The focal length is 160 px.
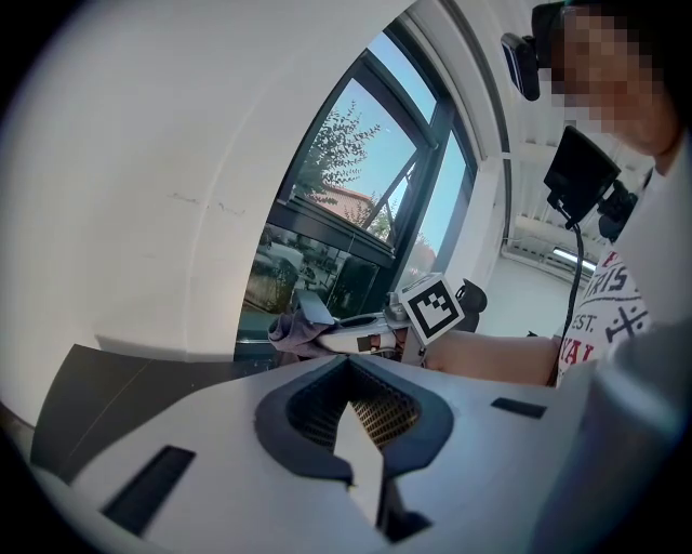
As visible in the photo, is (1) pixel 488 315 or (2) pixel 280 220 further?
(1) pixel 488 315

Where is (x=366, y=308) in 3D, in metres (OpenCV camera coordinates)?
(0.131, 0.219, 1.064)

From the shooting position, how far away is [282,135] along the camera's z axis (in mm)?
211

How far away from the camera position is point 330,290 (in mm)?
916

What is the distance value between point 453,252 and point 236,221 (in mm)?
1736

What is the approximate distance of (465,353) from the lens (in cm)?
18.7

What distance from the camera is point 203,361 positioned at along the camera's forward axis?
0.740 feet

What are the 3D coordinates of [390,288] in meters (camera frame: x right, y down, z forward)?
(0.271, 0.076, 0.972)

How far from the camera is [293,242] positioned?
68.5cm

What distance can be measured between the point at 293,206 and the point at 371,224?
1.508ft

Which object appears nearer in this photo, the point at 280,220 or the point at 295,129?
the point at 295,129

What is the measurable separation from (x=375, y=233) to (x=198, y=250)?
823 millimetres

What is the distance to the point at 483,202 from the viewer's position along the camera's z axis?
1.32 metres

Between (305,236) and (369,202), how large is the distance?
15.35 inches

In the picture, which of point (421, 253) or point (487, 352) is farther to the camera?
point (421, 253)

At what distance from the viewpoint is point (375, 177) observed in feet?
2.52

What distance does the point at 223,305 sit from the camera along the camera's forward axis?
25.0 centimetres

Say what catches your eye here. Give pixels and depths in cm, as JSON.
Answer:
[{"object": "cloth", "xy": [283, 330], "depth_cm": 21.3}]
